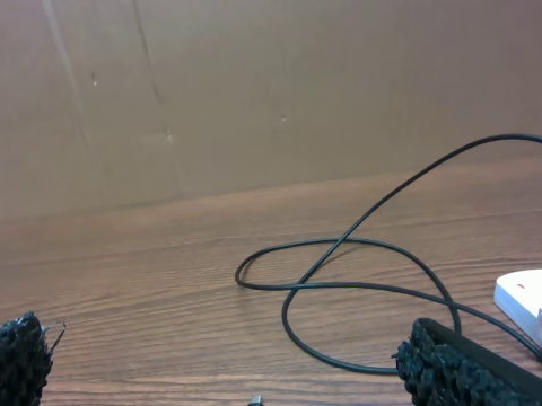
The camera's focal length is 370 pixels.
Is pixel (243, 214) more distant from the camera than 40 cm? Yes.
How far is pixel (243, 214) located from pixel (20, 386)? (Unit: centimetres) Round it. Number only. 49
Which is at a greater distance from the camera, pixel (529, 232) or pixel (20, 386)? pixel (529, 232)
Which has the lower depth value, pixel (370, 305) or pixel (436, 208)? pixel (370, 305)
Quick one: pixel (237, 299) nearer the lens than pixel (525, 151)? Yes.
